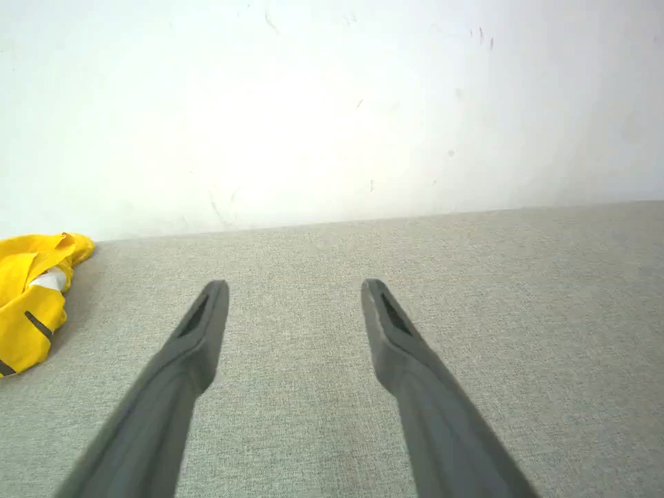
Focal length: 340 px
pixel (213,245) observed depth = 403 mm
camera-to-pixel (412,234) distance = 413 mm
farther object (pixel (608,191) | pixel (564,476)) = pixel (608,191)
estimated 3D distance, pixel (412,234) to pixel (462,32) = 283 mm
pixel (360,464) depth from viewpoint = 198 mm
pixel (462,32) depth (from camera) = 450 mm
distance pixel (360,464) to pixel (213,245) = 289 mm
